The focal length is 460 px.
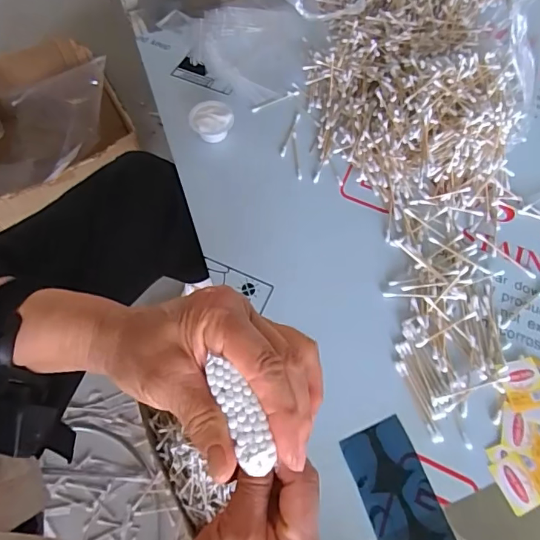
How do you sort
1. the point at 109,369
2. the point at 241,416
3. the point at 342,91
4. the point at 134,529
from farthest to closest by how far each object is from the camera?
the point at 134,529 → the point at 342,91 → the point at 109,369 → the point at 241,416

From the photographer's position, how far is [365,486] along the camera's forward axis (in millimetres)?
428

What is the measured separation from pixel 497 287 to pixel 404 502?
0.227m

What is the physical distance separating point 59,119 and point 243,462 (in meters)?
1.033

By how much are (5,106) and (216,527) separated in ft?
3.785

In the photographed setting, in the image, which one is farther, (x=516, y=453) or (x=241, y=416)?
(x=516, y=453)

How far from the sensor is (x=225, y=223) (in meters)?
0.556

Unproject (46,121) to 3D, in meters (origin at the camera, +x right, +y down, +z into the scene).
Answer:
(-0.525, -0.354, 1.052)

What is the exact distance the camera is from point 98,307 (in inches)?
11.39

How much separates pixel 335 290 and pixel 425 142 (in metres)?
0.207

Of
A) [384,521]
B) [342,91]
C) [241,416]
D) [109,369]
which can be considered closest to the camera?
[241,416]

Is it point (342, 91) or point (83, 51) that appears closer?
point (342, 91)

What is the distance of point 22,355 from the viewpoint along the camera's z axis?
0.286 m

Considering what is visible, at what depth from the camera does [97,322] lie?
0.278m

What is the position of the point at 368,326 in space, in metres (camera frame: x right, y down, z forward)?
(0.101, 0.053, 0.482)

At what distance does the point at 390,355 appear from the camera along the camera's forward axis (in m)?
0.467

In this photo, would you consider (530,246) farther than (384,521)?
Yes

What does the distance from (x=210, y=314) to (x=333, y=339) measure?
258 millimetres

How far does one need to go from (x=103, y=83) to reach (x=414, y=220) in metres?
0.846

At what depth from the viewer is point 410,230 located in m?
0.512

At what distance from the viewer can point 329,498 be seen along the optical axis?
42.6cm

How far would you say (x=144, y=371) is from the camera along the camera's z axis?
24.9 cm

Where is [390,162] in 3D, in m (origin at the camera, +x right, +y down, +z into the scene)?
(0.141, -0.128, 0.521)
